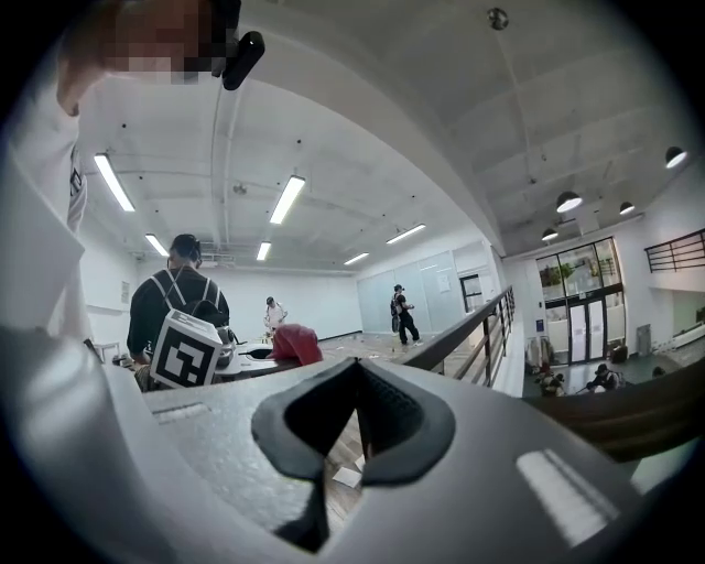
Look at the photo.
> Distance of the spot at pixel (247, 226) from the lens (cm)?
Around 383 cm.
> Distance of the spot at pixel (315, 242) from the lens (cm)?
Around 561 cm.
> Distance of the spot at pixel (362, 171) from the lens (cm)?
Around 283 cm.
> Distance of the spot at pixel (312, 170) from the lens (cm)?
Around 262 cm.
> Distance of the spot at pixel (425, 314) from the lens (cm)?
Around 477 cm.
